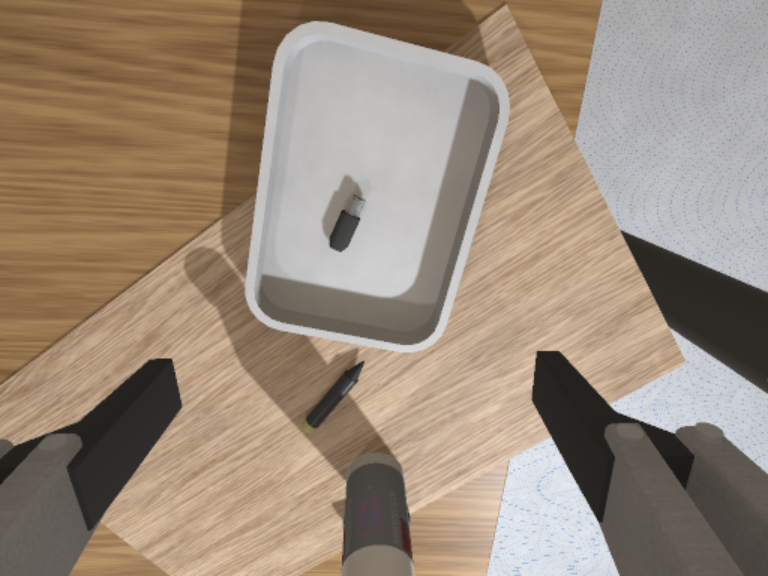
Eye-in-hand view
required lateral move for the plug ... left
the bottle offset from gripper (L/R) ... 0.2 centimeters right
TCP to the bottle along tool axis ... 17.7 centimeters
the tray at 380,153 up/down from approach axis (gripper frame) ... 4.7 centimeters up
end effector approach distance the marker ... 24.2 centimeters
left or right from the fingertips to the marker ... left
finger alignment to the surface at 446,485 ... 7.5 centimeters right and 29.5 centimeters down
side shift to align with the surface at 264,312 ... 9.1 centimeters left
